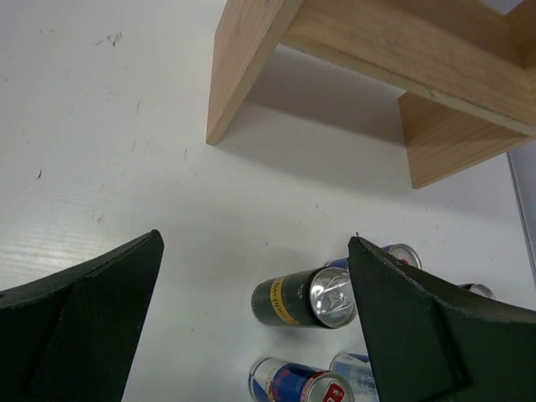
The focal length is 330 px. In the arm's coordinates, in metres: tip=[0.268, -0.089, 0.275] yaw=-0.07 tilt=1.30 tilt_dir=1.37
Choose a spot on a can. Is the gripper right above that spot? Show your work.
Can: pixel (278, 380)
Where the gripper would land: (161, 296)
Gap right in the picture ≈ 0.111 m
Gap up in the picture ≈ -0.081 m
Picture right, in the arm's axes = (cos(yaw), sin(yaw)) = (cos(-0.07), sin(-0.07)) = (0.998, -0.070)
Picture up, in the arm's axes = (-sin(yaw), cos(yaw)) = (0.070, 0.998)
Move = gap right × picture right + gap up × picture up = 0.111 × (0.998, -0.070) + (-0.081) × (0.070, 0.998) = (0.105, -0.089) m
New position = tip + move = (0.268, -0.089) + (0.105, -0.089) = (0.373, -0.178) m
Length of the move = √(0.105² + (-0.089)²) = 0.138 m
Lined up (within 0.02 m)? 0.138 ≥ 0.02, so no
